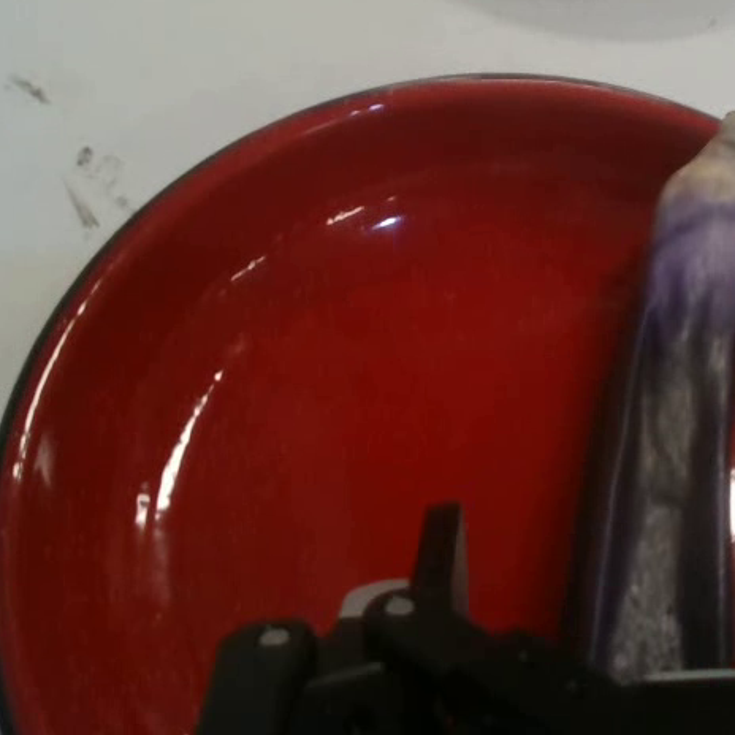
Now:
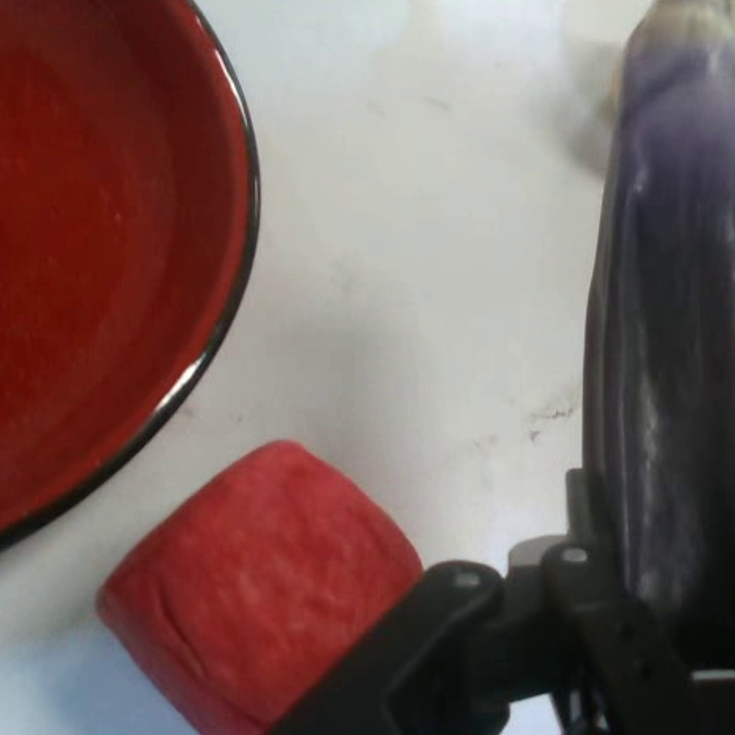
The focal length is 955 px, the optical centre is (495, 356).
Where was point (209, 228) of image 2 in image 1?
out of view
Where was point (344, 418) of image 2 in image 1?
out of view
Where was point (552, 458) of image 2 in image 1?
out of view
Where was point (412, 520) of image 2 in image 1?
out of view
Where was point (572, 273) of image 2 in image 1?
out of view
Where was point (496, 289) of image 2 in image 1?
out of view
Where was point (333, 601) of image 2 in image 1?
out of view
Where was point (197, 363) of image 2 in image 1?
out of view
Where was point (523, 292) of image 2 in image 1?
out of view
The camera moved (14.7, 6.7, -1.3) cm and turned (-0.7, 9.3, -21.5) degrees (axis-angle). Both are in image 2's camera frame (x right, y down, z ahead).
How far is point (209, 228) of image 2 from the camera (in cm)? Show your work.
Match in image 1: out of view, so can't triangulate
Depth ≈ 28.5 cm
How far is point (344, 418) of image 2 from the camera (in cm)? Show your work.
Match in image 1: out of view, so can't triangulate
Depth ≈ 30.5 cm
